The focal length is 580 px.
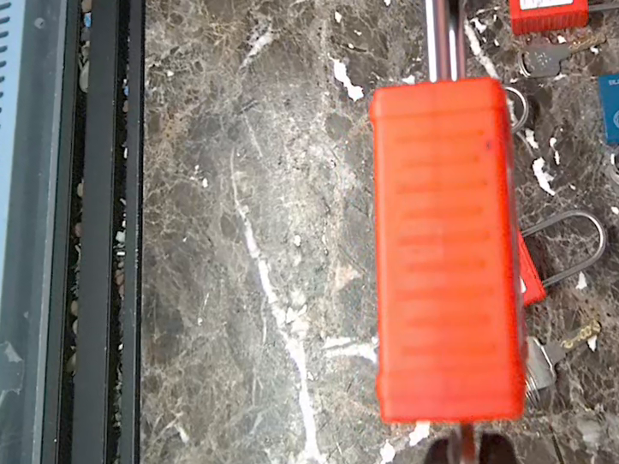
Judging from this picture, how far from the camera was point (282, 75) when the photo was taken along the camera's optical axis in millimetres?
380

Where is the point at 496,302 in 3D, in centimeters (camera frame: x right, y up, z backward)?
(2.6, -0.9, -7.8)

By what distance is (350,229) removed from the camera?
13.67 inches

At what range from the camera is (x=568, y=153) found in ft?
0.991

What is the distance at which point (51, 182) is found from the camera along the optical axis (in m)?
0.428

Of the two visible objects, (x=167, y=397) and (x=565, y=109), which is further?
(x=167, y=397)

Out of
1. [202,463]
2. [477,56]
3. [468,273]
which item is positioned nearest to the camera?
[468,273]

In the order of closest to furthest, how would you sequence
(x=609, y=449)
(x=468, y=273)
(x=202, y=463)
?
(x=468, y=273) < (x=609, y=449) < (x=202, y=463)

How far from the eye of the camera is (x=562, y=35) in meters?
0.311

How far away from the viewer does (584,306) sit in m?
0.289

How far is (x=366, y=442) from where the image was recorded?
32.7 cm

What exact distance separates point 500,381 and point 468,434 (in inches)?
0.50

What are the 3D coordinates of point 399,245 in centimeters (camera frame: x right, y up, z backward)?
(1.3, -0.2, -8.3)

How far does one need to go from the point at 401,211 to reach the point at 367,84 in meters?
0.286

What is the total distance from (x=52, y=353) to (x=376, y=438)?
203mm

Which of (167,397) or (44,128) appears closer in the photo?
(167,397)

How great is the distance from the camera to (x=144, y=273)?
39.5 cm

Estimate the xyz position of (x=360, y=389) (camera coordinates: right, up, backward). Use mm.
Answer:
(31, -78, -333)

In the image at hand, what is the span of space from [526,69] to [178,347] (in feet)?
0.829

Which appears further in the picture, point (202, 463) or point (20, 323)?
point (20, 323)

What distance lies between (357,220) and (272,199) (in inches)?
2.18

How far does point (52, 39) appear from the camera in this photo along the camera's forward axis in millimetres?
447

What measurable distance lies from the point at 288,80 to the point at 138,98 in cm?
10.5
